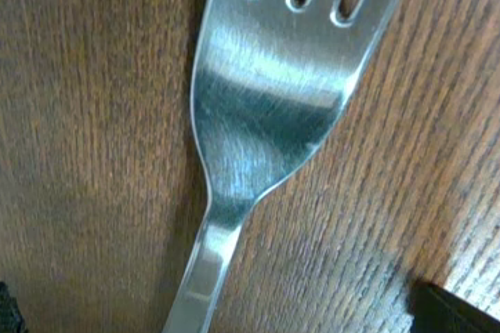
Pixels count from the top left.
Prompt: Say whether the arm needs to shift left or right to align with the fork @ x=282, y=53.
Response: The answer is right.

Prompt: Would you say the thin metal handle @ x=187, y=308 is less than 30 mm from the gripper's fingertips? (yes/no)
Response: Yes.

